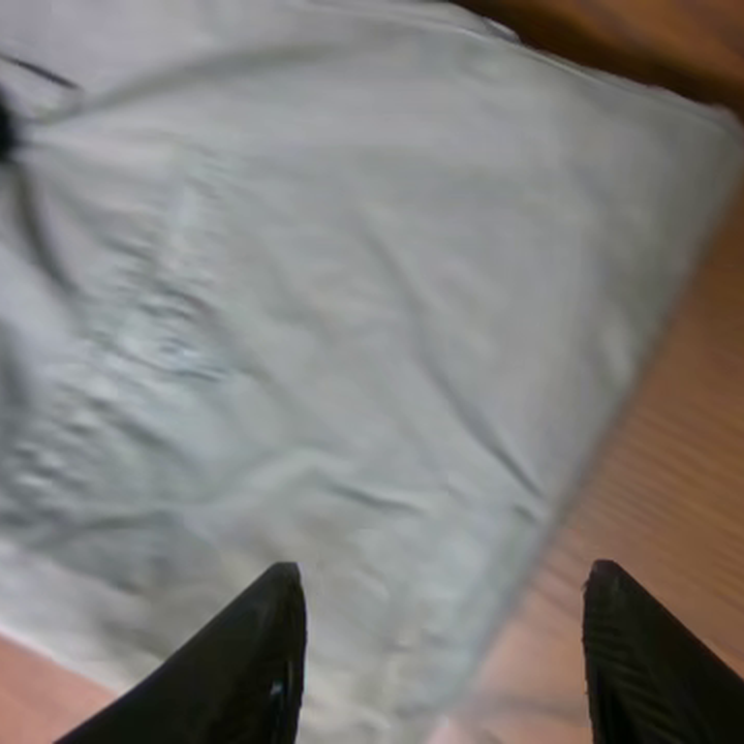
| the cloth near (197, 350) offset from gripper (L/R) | left 0.094 m |
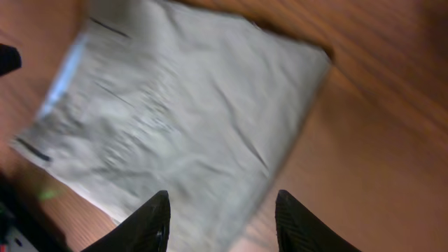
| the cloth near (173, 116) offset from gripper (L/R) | left 0.060 m |
